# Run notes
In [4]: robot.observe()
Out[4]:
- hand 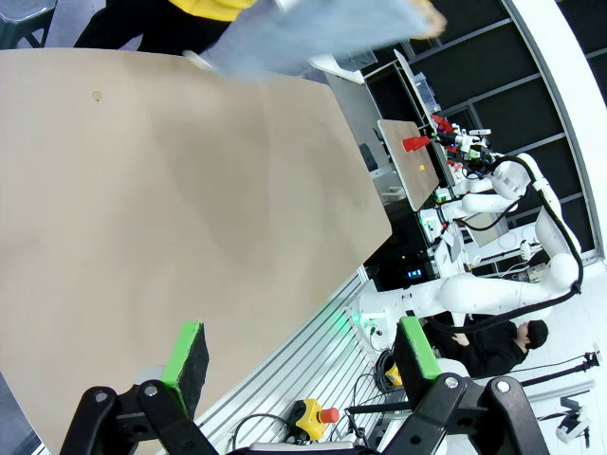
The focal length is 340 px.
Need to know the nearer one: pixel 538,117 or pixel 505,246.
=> pixel 505,246
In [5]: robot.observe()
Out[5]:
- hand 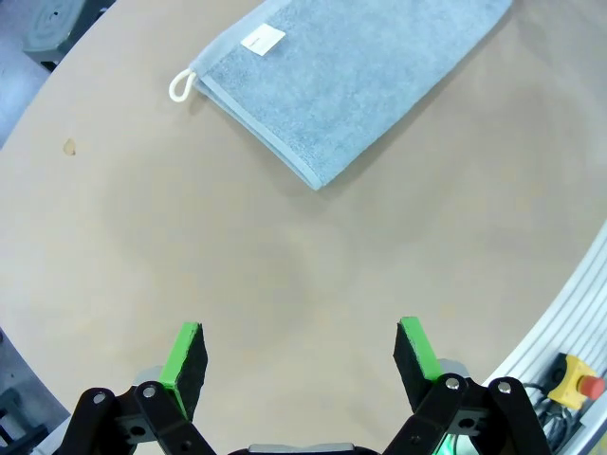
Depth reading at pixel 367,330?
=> 310 millimetres
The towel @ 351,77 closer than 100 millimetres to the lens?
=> no
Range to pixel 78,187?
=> 302 millimetres
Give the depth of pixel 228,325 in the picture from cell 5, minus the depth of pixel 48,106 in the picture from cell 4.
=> -49 millimetres
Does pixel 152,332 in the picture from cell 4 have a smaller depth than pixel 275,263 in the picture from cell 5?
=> no
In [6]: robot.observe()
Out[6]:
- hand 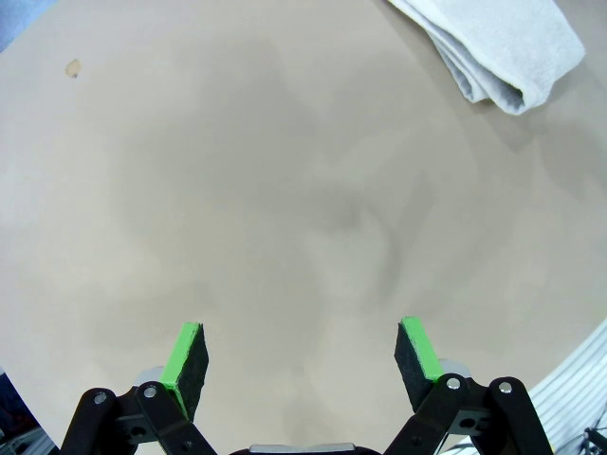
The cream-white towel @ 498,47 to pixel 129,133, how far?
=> 321 millimetres
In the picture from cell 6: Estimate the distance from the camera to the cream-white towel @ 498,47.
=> 238 millimetres
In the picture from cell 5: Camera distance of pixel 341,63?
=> 294 millimetres
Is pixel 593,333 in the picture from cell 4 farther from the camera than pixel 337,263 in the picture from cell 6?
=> yes
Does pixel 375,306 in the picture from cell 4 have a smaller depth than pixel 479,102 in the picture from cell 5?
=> no
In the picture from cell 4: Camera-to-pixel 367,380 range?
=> 1057 millimetres
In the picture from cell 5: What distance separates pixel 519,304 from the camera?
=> 309 millimetres
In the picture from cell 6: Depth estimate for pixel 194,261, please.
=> 251 millimetres
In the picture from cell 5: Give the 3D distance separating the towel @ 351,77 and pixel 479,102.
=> 133 millimetres
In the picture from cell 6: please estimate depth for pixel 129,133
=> 241 millimetres
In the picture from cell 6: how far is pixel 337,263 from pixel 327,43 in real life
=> 174 millimetres
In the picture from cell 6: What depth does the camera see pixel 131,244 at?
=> 248 millimetres
